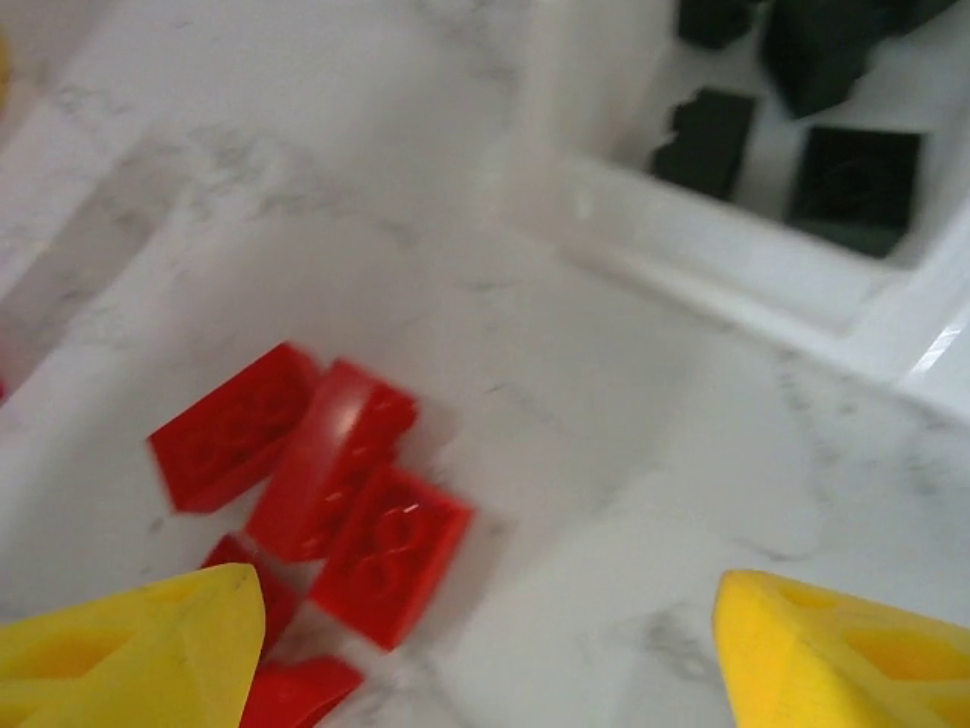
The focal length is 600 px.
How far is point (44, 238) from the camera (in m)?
0.284
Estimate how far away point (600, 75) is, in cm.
18.3
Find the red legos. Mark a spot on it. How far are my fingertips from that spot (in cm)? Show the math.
Where the fingertips would meet: at (488, 599), depth: about 9.3 cm
Red legos: at (325, 478), depth: about 18.3 cm
Forward = object depth - fingertip depth = 18.3 - 9.3 = 9.0 cm
Right of the fingertips: about -5.0 cm
Down from the fingertips: about -0.2 cm
Straight-line distance = sqrt(forward^2 + right^2 + down^2) = sqrt(9.0^2 + (-5.0)^2 + (-0.2)^2) = 10.3 cm
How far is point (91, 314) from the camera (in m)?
0.265
